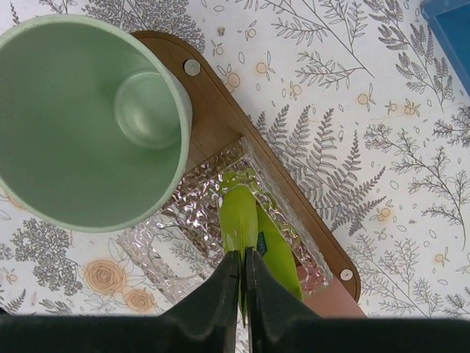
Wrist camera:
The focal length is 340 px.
Operator: Checking alignment with the green cup @ [81, 117]: does the arm go left or right? Format: JSON
Robot: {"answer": "left"}
Operator: 19cm forward along the gripper axis — would that still leave it short of the green cup @ [81, 117]? Format: JSON
Robot: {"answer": false}
